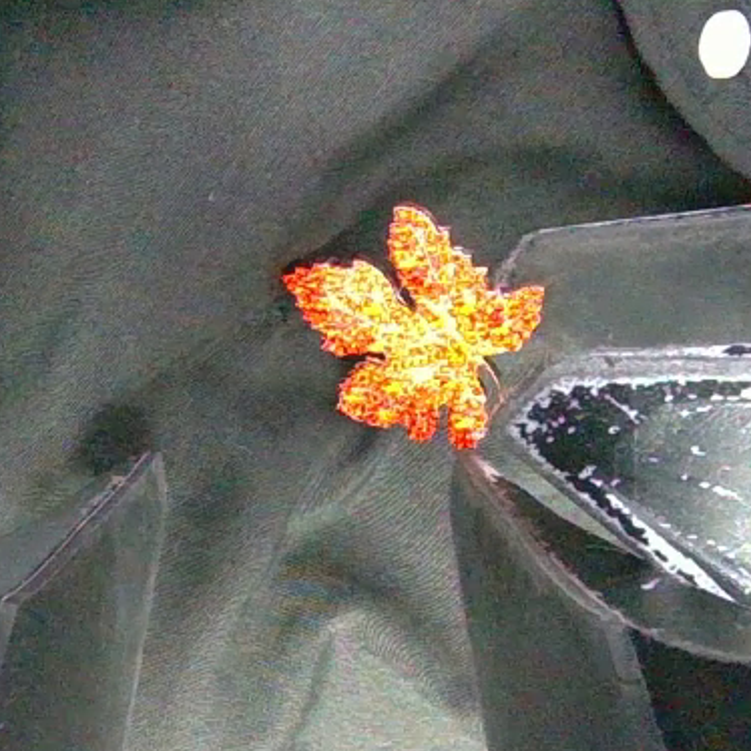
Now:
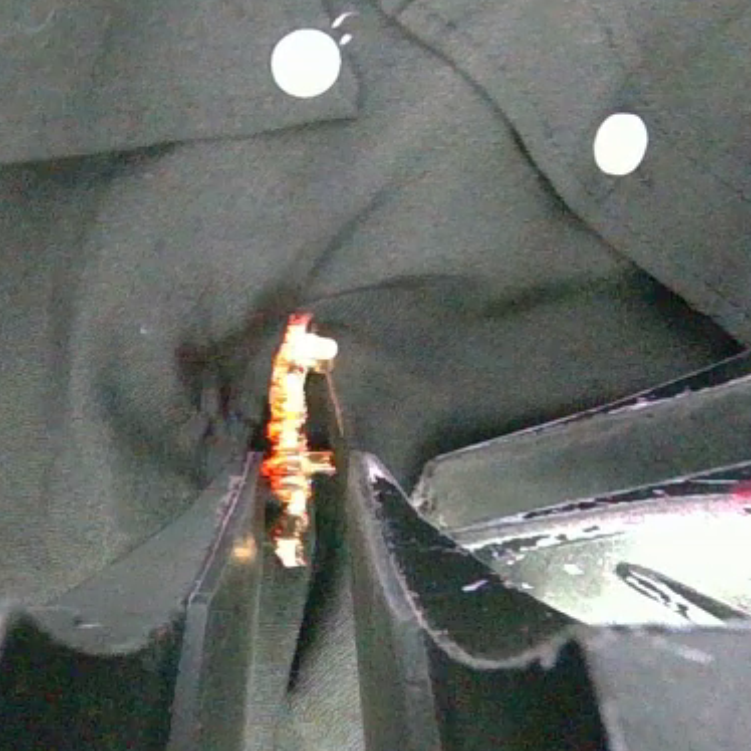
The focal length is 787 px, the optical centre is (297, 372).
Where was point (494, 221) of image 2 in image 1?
[579, 110]
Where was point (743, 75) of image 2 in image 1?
out of view
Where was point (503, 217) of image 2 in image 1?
[588, 106]
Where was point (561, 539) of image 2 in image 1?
moved
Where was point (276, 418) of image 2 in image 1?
moved
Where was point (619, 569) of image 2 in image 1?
moved
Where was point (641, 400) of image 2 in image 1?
moved
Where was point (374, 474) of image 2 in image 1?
moved
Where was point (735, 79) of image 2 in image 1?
out of view
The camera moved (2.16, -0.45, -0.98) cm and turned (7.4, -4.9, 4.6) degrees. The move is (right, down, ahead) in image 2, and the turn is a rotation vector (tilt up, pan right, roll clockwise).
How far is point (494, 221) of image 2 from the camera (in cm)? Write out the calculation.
Match in image 1: (579, 110)
Lens distortion: small
Corrected for the turn = (579, 110) rotated by (-7.4, 4.9, -4.6) degrees = (628, 188)
Shift in x = 628 - 494 = 134 px
Pixels from centre = 628 - 297 = 331 px
Depth = (focal length * move right - pixels from centre * move ahead) / shift = (787 * 2.16 - 331 * (-0.98)) / 134 = (1699.92 - (-324.38)) / 134 = 2024.3 / 134 = 15.1 cm
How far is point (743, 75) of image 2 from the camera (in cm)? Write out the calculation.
Match in image 1: out of view, so can't triangulate
Depth by eye: about 15.5 cm
